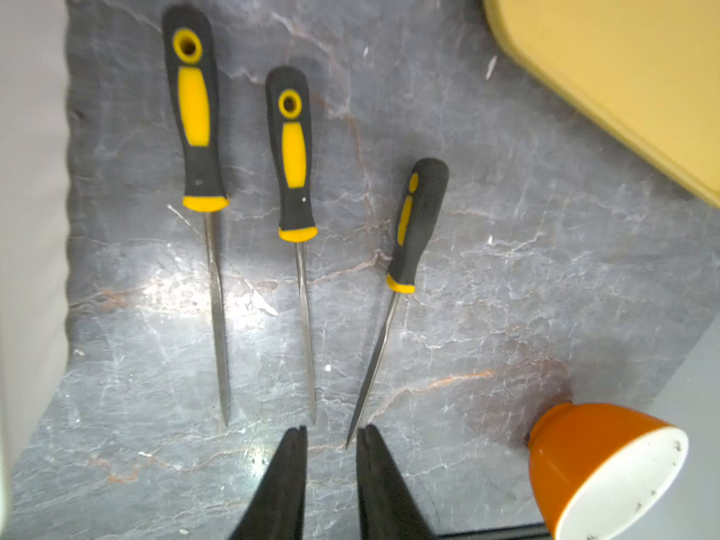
- forward gripper travel left to the orange bowl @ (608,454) (cm): 7
- measured fingertip distance to the black-and-yellow handle @ (188,43) (cm): 13
- jaw alignment to the black handle @ (287,92) (cm): left by 2; up by 9
- Own-frame vertical fingertip shift toward the orange bowl: down
- lateral correction for the orange bowl (cm): right by 18
